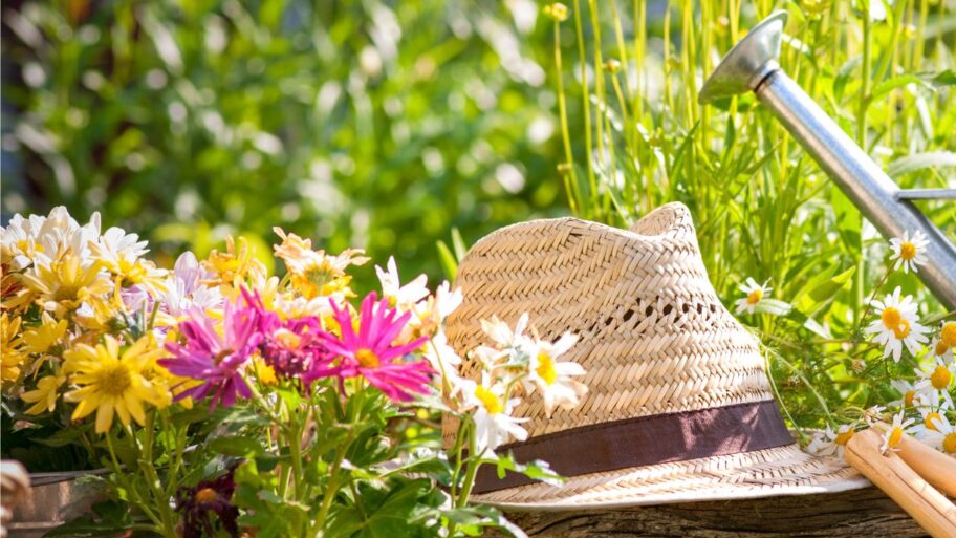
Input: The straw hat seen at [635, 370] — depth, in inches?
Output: Close to 53.4 inches.
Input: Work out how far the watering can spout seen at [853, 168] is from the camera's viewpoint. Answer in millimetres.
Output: Somewhere near 1549 millimetres.
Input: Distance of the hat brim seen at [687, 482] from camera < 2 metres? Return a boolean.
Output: true
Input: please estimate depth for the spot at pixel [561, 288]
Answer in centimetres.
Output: Depth: 137.9 centimetres.
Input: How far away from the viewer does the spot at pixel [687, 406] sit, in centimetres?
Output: 135.9 centimetres.
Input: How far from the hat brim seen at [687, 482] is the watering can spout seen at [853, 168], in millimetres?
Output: roughly 334 millimetres
